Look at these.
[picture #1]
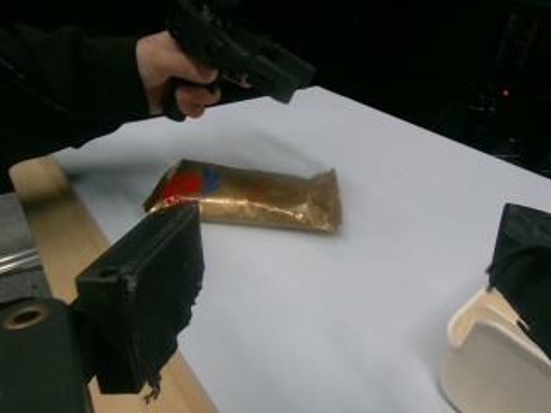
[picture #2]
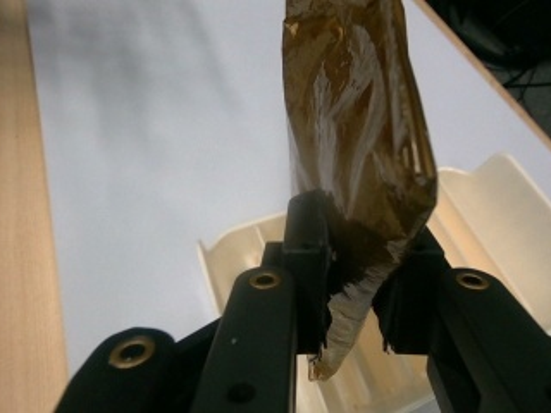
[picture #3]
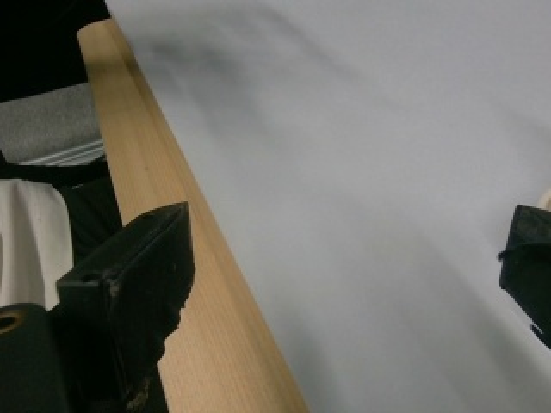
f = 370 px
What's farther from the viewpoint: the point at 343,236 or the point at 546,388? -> I think the point at 343,236.
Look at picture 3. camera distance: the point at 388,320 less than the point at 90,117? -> yes
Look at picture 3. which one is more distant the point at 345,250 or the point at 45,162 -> Looks like the point at 45,162.
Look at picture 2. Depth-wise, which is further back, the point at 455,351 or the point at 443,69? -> It would be the point at 443,69.
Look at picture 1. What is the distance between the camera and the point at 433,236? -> Estimated at 36.7 centimeters.
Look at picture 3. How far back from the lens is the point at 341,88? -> Its depth is about 30.9 centimeters.
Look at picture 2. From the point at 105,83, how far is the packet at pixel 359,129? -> Estimated: 40.4 centimeters.
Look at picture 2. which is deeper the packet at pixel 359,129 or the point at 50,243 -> The farther one is the point at 50,243.
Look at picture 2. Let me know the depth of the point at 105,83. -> Its depth is about 40.5 centimeters.
